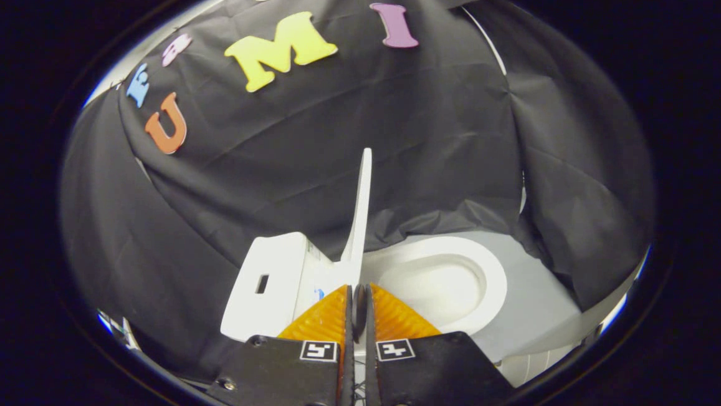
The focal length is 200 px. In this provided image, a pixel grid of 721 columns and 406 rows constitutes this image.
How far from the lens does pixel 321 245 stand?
1.170 meters

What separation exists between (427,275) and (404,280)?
62 mm

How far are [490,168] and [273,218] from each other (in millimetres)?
1208

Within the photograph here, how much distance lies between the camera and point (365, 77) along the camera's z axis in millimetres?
648

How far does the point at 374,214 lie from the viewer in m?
1.125

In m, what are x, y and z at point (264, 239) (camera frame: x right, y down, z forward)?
(-0.290, 0.126, 0.549)

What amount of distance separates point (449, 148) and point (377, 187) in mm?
430

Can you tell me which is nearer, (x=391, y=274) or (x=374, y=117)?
(x=391, y=274)

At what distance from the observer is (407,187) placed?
1022mm

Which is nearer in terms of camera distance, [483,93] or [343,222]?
[483,93]

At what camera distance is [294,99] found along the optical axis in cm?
67.7

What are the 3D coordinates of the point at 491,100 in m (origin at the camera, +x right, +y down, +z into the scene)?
(0.592, -0.535, 0.640)

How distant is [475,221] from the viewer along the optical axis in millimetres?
1044

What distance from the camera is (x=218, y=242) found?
1.021m

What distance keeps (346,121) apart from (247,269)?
28.28 inches

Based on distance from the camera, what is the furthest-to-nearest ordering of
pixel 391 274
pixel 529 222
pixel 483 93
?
pixel 529 222 → pixel 483 93 → pixel 391 274

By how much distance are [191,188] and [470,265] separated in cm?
131.9

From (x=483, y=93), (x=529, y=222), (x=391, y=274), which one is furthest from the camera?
(x=529, y=222)

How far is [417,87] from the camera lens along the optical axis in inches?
26.99

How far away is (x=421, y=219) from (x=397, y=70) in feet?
3.038

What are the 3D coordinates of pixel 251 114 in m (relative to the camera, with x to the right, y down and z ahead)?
(-0.464, -0.436, 0.683)

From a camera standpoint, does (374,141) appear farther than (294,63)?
Yes

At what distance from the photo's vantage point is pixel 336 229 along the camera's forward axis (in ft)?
3.765
